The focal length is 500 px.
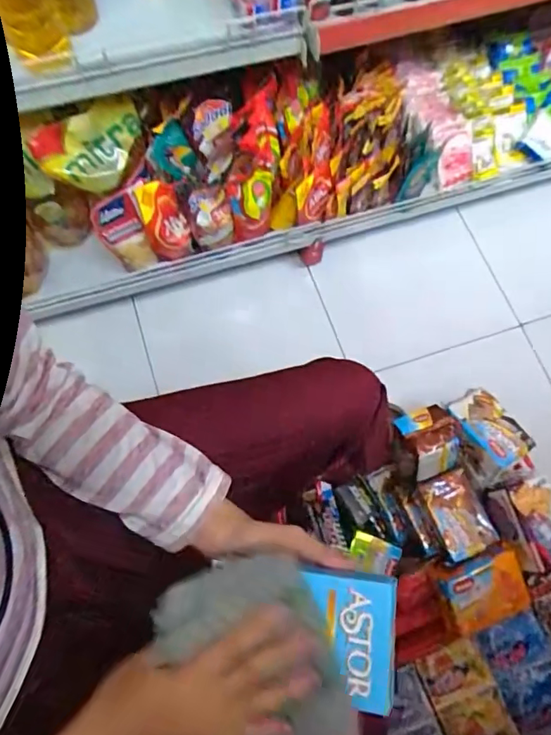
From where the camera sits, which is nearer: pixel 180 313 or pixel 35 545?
pixel 35 545

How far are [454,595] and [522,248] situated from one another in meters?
0.820

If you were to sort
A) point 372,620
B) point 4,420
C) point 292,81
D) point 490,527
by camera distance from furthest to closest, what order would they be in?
point 292,81, point 490,527, point 4,420, point 372,620

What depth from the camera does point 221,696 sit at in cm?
35.4

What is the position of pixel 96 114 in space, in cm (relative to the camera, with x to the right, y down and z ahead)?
(-28.4, -40.2, 80.1)

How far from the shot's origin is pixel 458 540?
0.725 meters

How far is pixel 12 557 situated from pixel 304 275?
0.867 m

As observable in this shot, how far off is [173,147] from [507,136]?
71.3 cm

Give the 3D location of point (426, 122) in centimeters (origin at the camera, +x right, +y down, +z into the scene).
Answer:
(30.8, -49.9, 102.7)

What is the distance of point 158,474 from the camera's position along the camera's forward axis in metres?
0.451

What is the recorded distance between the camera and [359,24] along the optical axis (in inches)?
29.93

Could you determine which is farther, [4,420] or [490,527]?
[490,527]

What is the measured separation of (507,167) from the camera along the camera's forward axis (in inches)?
42.68

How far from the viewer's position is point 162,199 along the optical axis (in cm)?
86.0

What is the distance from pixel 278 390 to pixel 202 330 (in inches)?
25.64

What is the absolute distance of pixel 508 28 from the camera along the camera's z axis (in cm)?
116.0

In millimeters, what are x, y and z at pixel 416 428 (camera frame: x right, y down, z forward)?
(210, 91, 751)

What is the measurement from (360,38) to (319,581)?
2.616 ft

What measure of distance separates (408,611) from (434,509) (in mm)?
159

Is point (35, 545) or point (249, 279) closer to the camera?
point (35, 545)

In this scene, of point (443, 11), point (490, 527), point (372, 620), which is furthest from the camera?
point (443, 11)

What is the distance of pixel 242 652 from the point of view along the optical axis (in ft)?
1.168

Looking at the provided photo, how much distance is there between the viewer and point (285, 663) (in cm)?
35.2
